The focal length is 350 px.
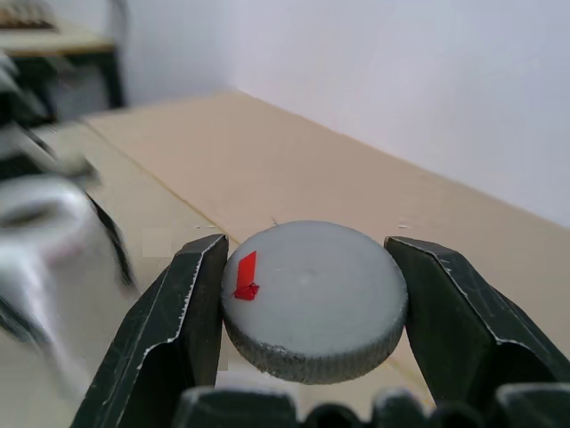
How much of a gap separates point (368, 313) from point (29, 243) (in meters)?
0.14

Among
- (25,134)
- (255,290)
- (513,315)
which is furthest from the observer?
(25,134)

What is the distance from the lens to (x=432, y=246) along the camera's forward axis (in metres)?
0.08

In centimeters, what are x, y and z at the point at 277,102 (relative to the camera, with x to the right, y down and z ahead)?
(-0.6, -26.1, 83.6)

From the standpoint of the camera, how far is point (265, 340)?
0.244 ft

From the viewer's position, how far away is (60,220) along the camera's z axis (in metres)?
0.15

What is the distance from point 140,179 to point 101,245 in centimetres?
40.4

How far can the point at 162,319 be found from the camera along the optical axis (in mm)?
62

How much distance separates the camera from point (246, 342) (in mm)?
76

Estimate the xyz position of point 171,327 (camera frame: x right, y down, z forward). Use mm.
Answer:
(-19, 20, 60)

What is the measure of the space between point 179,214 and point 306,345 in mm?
425

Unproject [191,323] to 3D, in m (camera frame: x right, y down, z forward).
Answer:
(-0.016, 0.020, 0.064)

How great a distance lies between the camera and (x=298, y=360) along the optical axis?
0.07m

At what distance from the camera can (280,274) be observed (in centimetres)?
8.8

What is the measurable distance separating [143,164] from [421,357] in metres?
0.56

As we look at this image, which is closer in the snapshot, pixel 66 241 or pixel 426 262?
pixel 426 262

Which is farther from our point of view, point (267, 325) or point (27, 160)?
point (27, 160)

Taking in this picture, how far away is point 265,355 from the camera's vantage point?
0.07 meters

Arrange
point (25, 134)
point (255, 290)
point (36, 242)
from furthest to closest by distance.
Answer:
point (25, 134) > point (36, 242) > point (255, 290)

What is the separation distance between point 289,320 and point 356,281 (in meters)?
0.02

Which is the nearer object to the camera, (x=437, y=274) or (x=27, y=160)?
(x=437, y=274)

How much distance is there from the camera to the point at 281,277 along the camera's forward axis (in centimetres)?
8.7
